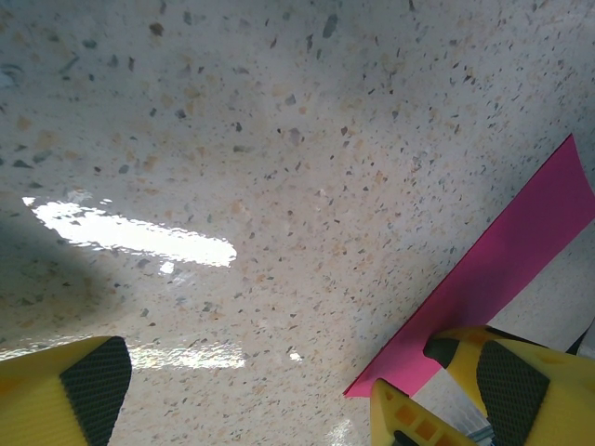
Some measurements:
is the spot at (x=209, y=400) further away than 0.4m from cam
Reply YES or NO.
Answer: NO
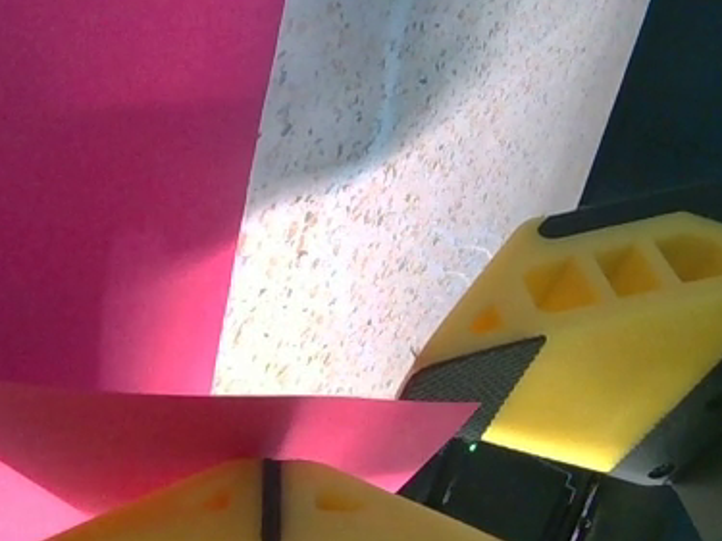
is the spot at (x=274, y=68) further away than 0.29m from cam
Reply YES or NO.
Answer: NO
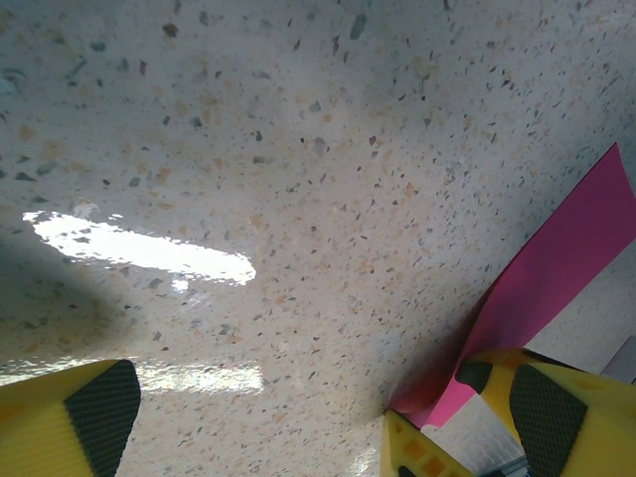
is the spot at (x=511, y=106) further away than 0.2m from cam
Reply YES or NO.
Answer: NO
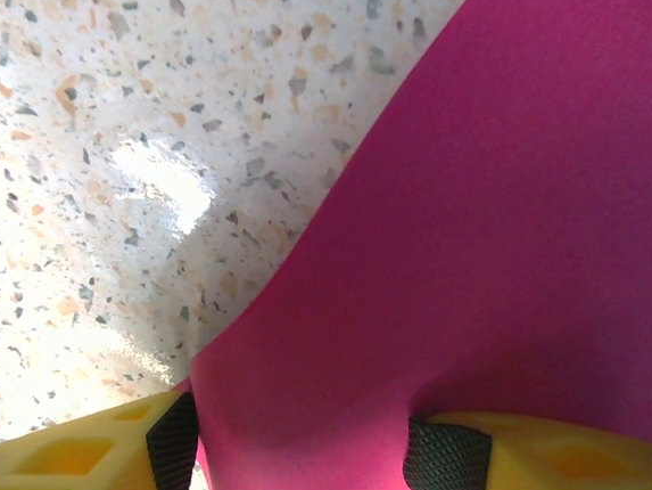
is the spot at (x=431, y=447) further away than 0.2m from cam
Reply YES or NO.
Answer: NO
